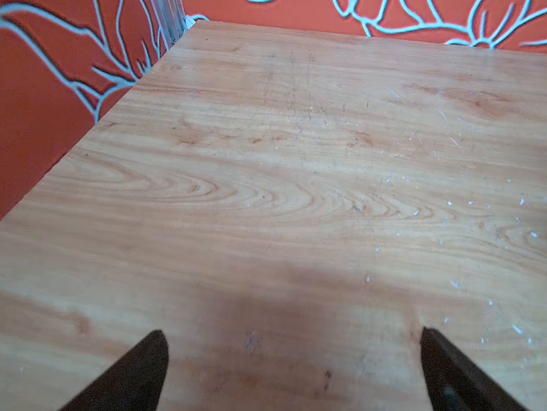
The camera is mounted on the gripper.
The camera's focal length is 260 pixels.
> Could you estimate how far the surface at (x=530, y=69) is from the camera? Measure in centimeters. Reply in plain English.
32.8 cm or so.
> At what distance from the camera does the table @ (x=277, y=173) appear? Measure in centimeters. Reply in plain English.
Approximately 24.1 cm.
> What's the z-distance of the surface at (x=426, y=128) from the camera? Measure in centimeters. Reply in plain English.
I'd say 26.8 cm.
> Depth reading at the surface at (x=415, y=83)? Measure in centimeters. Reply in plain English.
About 32.0 cm.
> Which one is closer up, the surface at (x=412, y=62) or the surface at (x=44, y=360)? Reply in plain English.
The closer one is the surface at (x=44, y=360).
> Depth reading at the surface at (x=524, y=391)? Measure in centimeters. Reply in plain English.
That's 13.9 cm.
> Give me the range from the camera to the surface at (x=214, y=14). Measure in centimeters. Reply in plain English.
Its depth is about 43.9 cm.
